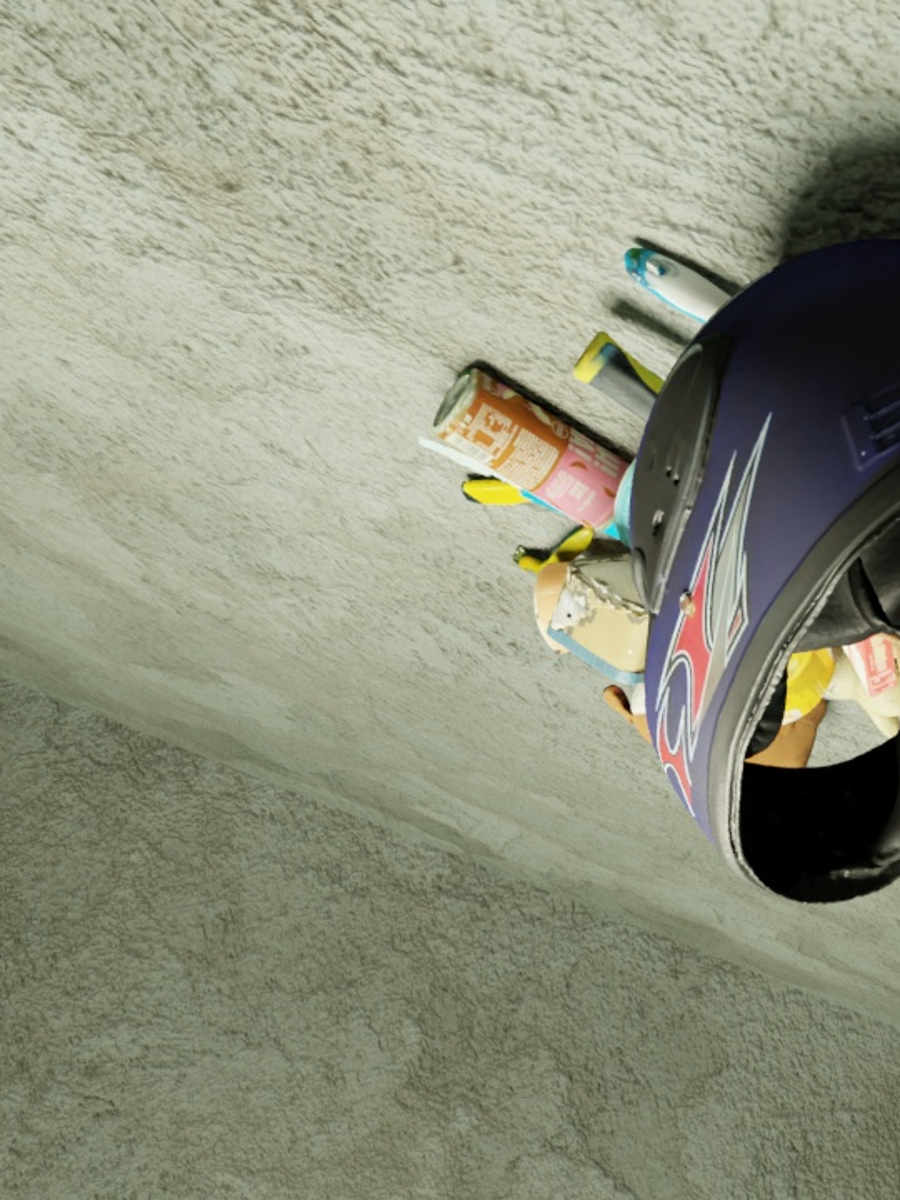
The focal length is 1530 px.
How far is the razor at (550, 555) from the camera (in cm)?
134.0
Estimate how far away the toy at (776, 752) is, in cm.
141.8
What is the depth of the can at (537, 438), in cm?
112.1
